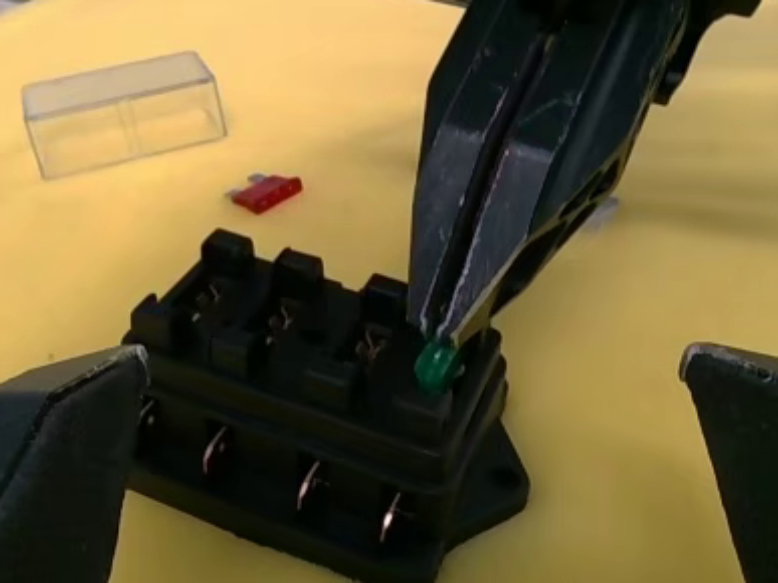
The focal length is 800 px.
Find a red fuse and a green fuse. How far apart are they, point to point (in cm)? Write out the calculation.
Red fuse: pixel (266, 191), depth ≈ 24.2 cm
Green fuse: pixel (439, 358), depth ≈ 12.3 cm
Difference in the image plane ≈ 5.6 cm
Depth difference = 24.2 − 12.3 = 11.9 cm
Straight-line distance = √(difference in the image plane² + depth difference²) = √(5.6² + 11.9²) = 13.2 cm
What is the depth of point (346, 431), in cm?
12.6
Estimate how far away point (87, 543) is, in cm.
8.0
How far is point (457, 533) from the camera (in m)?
0.129
